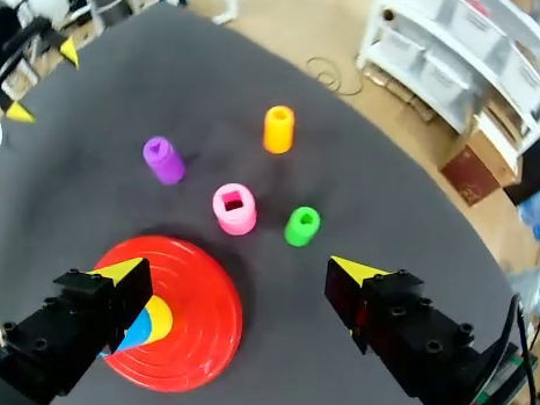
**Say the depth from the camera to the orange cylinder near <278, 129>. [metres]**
~0.258 metres

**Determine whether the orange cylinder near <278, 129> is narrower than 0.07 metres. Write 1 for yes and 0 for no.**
1

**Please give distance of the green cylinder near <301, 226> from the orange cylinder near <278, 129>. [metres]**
~0.107 metres

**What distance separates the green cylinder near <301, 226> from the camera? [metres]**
~0.208 metres

